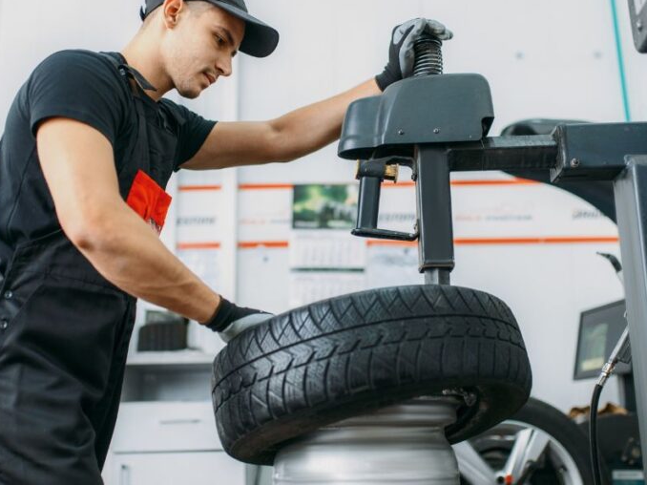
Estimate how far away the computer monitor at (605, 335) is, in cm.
308.4
